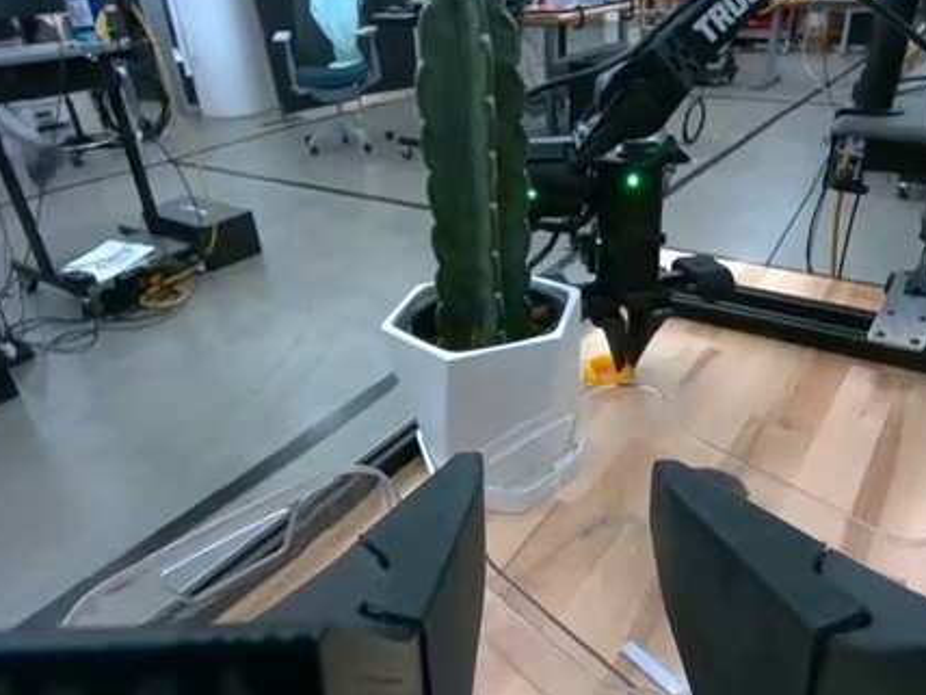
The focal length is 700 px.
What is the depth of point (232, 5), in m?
5.315
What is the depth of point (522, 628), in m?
0.427
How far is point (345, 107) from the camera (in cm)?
581.3
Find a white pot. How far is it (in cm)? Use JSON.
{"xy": [494, 395], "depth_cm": 46.6}
